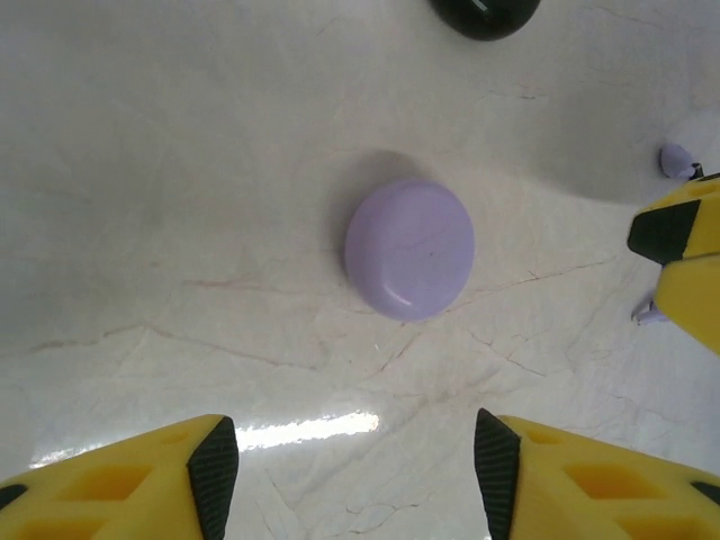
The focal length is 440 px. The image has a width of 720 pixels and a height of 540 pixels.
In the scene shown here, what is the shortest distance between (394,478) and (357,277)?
9.1 cm

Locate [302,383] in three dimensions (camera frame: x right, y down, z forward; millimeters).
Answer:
(-18, 39, 154)

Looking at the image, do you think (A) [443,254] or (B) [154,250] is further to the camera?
(A) [443,254]

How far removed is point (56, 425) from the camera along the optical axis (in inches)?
4.72

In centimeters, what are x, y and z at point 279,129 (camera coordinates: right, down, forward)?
(-2.3, -4.4, 13.8)

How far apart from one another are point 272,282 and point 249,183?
0.032 m

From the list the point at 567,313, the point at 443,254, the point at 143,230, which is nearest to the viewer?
the point at 143,230

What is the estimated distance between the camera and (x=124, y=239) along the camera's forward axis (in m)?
0.122

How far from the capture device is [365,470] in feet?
0.566

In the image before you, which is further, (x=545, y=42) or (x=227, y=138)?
(x=545, y=42)

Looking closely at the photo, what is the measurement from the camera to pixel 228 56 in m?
0.128

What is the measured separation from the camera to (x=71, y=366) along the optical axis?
0.393 ft

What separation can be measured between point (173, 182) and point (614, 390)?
10.05 inches

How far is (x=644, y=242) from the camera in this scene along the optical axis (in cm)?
17.3

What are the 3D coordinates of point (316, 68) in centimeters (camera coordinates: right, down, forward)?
(-1.2, -6.5, 14.1)

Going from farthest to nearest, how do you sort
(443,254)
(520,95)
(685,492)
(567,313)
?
(567,313) > (520,95) > (443,254) > (685,492)

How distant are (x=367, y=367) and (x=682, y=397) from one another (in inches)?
9.99

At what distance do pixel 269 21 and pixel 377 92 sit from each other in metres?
0.042

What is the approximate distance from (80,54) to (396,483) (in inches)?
7.13

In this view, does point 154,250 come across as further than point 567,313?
No

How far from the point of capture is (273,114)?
13.7cm

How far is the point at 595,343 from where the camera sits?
9.28 inches

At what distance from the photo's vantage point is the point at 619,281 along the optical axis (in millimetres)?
238
